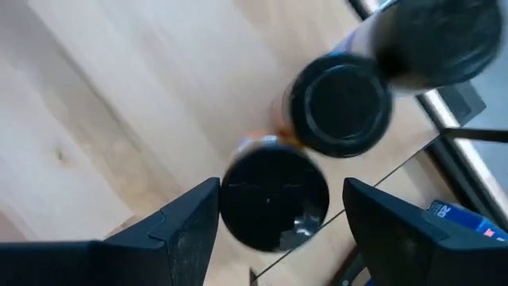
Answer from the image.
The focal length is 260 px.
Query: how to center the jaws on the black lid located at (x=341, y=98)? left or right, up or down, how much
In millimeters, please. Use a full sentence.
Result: Getting the TCP in line with the black lid located at (x=341, y=98) takes 23 mm right and 36 mm up.
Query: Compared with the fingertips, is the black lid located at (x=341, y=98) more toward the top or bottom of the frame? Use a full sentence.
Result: The black lid located at (x=341, y=98) is closer to the top edge than the fingertips.
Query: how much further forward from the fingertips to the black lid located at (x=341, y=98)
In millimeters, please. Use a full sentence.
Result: The approach depth from the fingertips to the black lid located at (x=341, y=98) is about 8 mm.
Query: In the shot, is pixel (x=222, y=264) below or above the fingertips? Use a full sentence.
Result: Pixel (x=222, y=264) appears below the fingertips in the shot.
